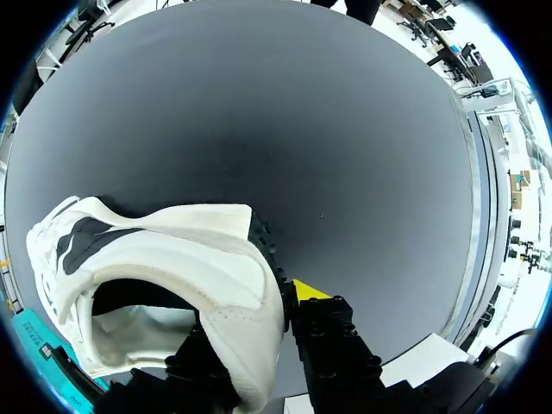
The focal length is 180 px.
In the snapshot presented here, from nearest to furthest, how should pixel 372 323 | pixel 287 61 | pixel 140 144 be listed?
pixel 140 144
pixel 287 61
pixel 372 323

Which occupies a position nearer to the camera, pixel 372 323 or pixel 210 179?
pixel 210 179

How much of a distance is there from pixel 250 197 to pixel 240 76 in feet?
0.431

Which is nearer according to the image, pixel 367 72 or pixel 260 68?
pixel 260 68

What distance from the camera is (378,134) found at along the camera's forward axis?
0.589 ft

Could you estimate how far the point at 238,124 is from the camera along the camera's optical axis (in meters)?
0.153

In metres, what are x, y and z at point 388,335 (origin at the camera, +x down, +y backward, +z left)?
(0.200, -0.198, -0.184)

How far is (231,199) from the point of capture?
154 millimetres

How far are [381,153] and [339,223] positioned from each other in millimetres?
103

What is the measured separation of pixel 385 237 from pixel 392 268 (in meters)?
0.048

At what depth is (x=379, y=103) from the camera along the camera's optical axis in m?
0.180

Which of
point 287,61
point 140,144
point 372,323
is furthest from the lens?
point 372,323

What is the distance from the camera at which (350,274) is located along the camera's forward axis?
0.177m

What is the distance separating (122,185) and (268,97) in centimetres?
17.2

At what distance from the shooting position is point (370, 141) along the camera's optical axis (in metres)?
0.177

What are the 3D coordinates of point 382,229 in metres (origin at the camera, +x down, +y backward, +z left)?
(0.021, -0.183, -0.125)

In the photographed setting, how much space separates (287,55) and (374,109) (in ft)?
0.415

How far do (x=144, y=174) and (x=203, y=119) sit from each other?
0.254 feet

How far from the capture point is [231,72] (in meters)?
0.149

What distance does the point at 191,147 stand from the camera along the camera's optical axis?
14.6 centimetres

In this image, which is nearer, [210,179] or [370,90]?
[210,179]

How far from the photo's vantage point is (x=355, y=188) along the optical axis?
0.572ft

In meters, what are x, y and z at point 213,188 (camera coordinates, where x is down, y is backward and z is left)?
(-0.020, -0.151, 0.053)
